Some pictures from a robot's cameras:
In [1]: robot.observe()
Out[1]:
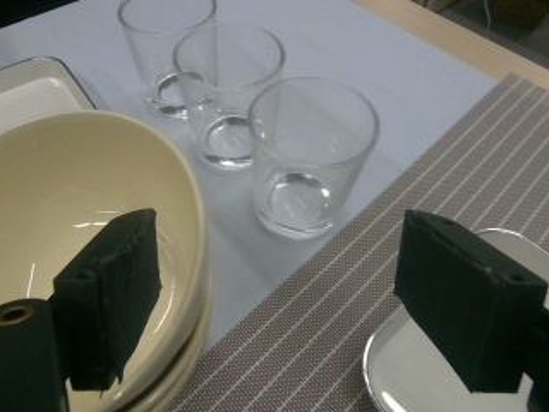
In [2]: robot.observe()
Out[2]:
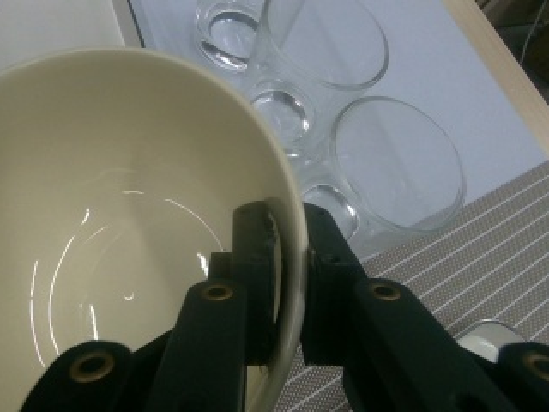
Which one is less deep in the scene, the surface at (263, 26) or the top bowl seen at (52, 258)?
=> The top bowl seen at (52, 258).
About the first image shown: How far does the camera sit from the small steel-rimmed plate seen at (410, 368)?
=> 8.7 in.
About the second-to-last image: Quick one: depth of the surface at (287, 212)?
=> 9.3 in.
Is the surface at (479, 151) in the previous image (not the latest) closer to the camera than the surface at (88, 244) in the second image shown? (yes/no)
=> No.
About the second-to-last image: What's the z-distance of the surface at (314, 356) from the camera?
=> 8.7 in.
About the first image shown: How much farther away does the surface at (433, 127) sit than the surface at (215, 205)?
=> 2.3 in.
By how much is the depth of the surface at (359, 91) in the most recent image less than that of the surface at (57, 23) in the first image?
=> 8.3 in.
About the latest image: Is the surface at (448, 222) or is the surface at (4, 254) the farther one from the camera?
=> The surface at (448, 222).
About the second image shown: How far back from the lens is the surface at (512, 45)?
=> 64.1 in.
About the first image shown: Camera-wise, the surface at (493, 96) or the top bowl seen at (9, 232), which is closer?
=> The top bowl seen at (9, 232).
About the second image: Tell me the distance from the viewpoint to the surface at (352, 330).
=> 2.8 in.
